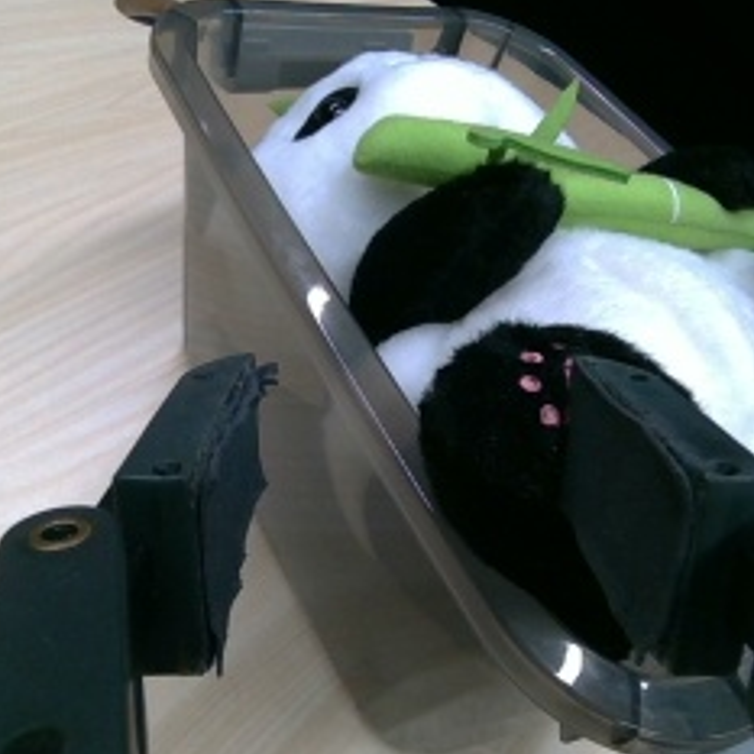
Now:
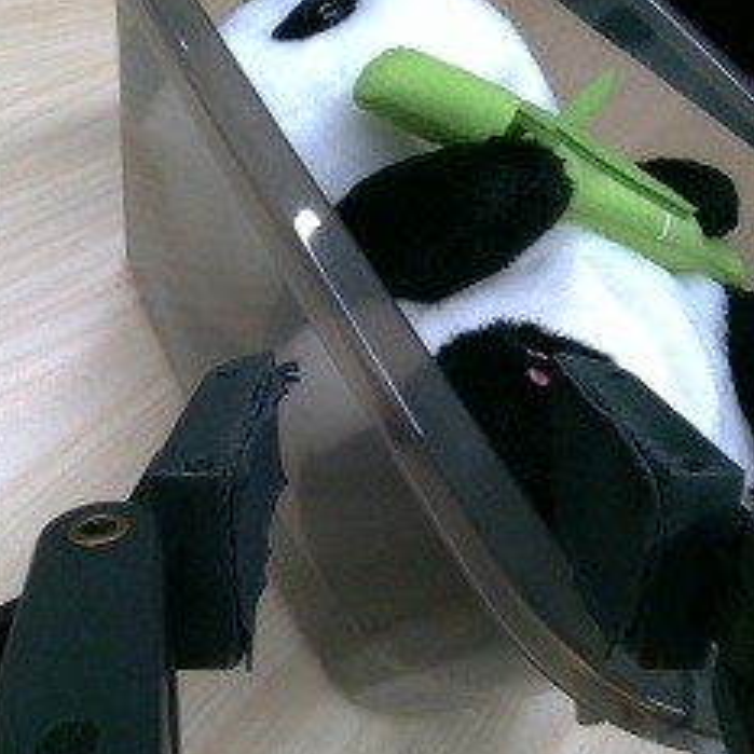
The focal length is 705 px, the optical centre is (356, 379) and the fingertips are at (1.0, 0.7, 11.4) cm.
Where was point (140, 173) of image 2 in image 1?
[203, 270]
